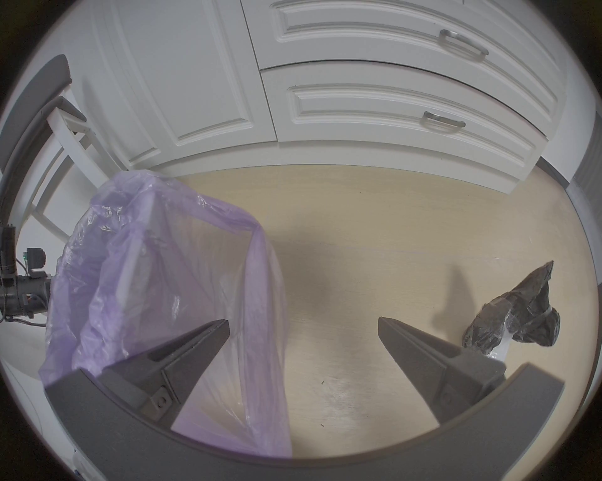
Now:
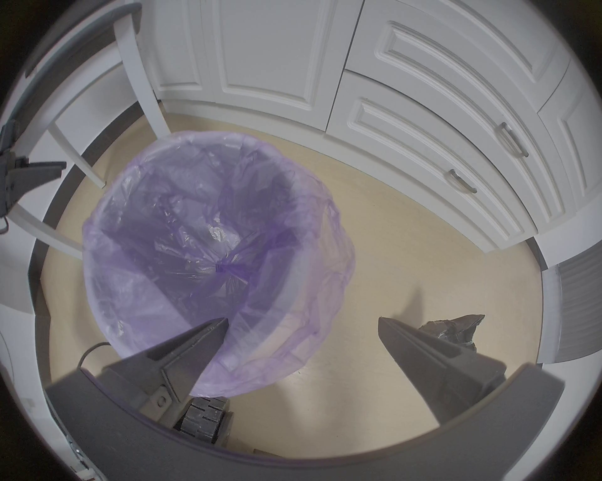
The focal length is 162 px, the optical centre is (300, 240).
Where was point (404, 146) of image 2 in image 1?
[361, 113]
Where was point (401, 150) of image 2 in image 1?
[360, 119]
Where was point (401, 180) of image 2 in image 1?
[380, 153]
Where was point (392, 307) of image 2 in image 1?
[429, 303]
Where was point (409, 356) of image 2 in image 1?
on the gripper
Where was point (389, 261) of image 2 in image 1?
[403, 248]
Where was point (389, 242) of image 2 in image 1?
[394, 225]
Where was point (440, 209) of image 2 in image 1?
[439, 166]
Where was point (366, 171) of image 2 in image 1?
[339, 161]
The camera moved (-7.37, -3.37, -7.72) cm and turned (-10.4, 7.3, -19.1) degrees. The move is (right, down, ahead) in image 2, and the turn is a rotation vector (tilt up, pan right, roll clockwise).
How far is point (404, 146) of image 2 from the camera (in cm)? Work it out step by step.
Match in image 1: (361, 113)
Lens distortion: too large to triangulate
Depth ~ 33.5 cm
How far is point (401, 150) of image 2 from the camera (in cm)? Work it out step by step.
Match in image 1: (360, 119)
Lens distortion: too large to triangulate
Depth ~ 34.8 cm
